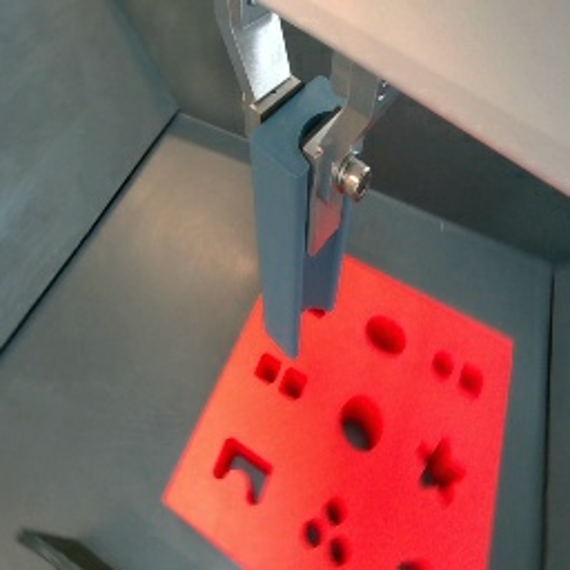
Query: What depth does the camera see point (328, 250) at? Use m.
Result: 0.165
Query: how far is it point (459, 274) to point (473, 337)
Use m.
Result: 0.104
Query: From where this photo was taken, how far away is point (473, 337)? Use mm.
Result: 320
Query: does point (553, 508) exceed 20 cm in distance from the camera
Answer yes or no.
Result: yes
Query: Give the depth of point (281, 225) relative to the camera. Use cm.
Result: 13.5
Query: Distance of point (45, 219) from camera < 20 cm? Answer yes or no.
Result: no
